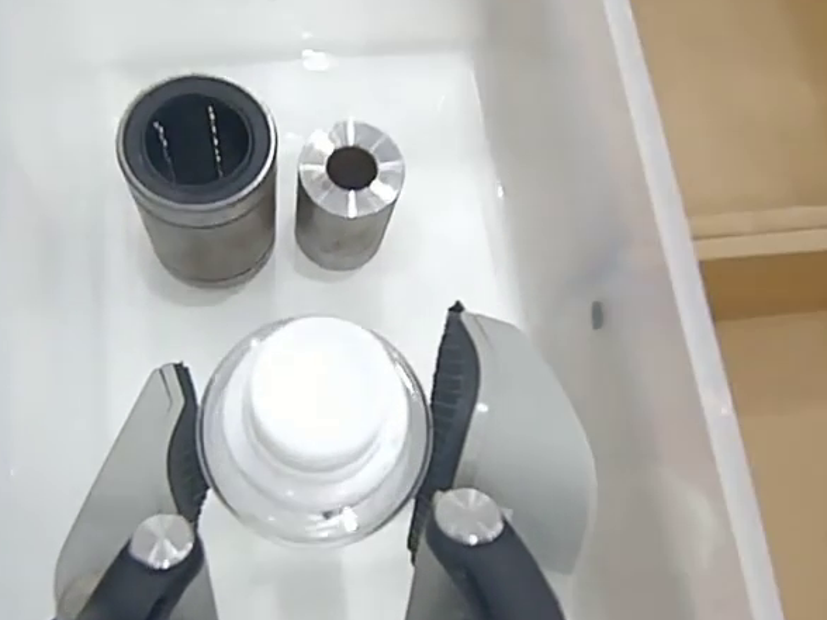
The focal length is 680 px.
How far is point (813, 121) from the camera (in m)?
0.315
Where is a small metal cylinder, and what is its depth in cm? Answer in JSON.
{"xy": [346, 196], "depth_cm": 23.5}
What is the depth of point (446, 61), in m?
0.309
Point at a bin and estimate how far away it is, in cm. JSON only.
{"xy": [632, 76], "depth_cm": 20.0}
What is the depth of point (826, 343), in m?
0.288
